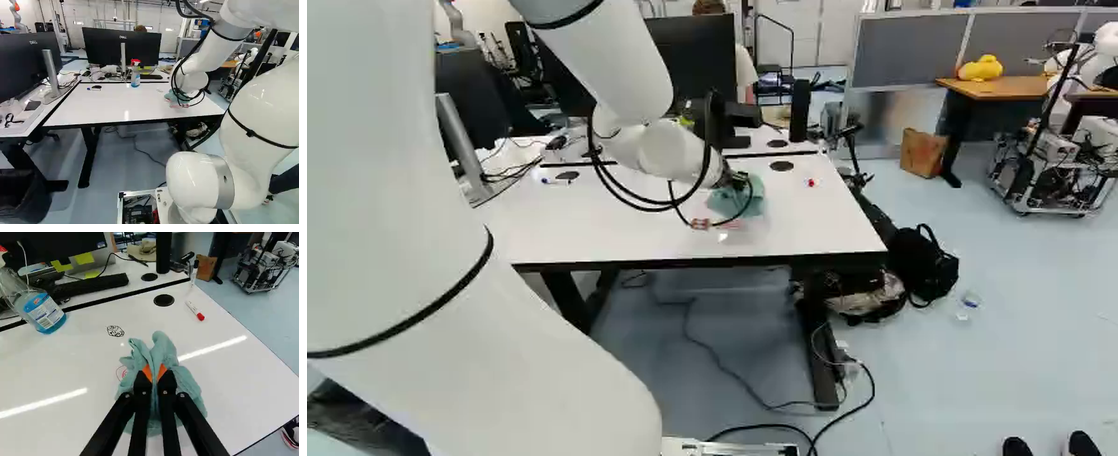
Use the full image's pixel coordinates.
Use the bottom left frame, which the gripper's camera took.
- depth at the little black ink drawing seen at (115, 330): 39.8 centimetres.
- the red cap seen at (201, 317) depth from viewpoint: 39.1 centimetres.
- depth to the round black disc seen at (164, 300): 47.5 centimetres.
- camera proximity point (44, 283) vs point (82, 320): Point (82, 320).
